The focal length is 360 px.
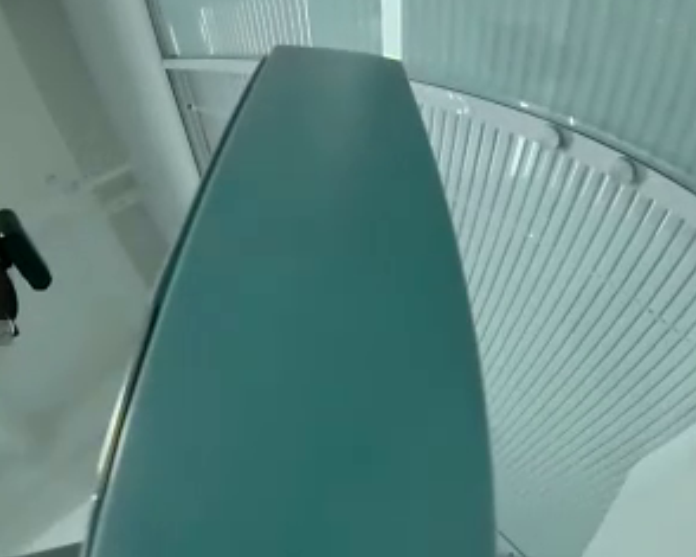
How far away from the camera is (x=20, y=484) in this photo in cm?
185.6

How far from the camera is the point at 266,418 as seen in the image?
0.058 metres

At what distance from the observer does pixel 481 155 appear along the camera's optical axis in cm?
54.5

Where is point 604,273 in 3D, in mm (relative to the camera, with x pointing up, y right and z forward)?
(21, 364, 478)

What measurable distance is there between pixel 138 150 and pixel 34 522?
3.392m

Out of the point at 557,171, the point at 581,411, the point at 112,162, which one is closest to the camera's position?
the point at 557,171

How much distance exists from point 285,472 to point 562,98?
1.723ft

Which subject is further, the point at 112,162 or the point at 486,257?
the point at 112,162

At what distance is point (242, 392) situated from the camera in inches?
2.33

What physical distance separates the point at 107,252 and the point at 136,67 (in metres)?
1.305

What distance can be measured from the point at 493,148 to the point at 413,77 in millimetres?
162

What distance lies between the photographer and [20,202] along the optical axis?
58.15 inches

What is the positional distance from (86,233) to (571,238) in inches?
91.97

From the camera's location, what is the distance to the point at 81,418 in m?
2.261

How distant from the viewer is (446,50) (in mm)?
490

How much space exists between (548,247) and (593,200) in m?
0.103

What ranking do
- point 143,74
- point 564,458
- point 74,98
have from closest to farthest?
point 564,458 < point 143,74 < point 74,98

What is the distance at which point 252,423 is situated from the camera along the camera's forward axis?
0.057 metres

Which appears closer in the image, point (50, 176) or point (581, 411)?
point (581, 411)

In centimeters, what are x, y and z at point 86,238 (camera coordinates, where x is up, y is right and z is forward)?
(32.0, -156.9, 187.0)

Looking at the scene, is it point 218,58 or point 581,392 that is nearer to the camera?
point 581,392

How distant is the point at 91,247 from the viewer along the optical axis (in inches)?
75.63

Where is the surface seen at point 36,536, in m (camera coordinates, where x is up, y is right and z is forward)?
(-2.362, -2.965, 2.028)
